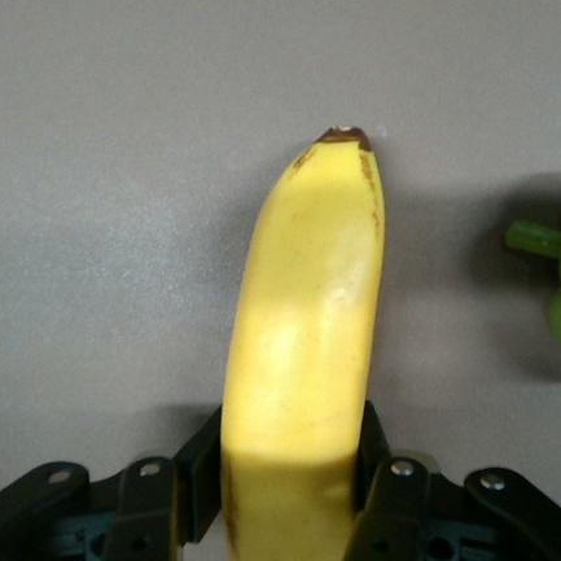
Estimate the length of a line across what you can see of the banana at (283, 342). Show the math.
Real size ~ 3.5 cm
Opposite edges: (232, 337), (369, 352)
Apparent size = sqrt((369 - 232)**2 + (352 - 337)**2) = 138 px
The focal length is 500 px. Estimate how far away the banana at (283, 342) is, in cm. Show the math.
Depth = focal length * real size / apparent size = 500 * 3.5 / 138 = 12.7 cm
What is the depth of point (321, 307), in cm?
12.2
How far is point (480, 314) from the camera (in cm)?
15.6
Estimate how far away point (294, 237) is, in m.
0.125
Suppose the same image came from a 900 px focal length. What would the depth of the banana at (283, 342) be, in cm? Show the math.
Depth = focal length * real size / apparent size = 900 * 3.5 / 138 = 22.8 cm
